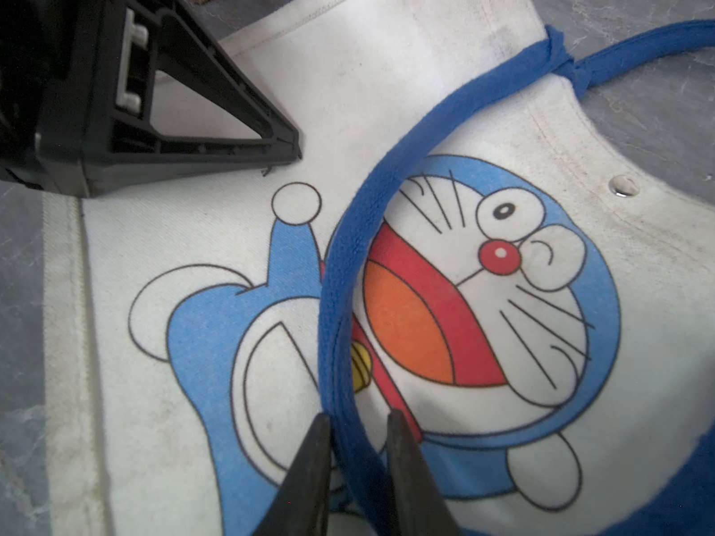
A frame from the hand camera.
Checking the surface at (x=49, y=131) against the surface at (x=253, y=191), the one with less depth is the surface at (x=49, y=131).
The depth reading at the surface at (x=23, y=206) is 142 mm.
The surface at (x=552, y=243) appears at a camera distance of 129 mm.
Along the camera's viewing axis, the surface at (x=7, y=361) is 118 mm out.
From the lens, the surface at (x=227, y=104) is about 132 mm away.
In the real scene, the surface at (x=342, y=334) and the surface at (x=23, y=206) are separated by 165 mm, point to point.
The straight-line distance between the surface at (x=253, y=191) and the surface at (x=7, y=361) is 114 mm.
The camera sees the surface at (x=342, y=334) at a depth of 109 mm.
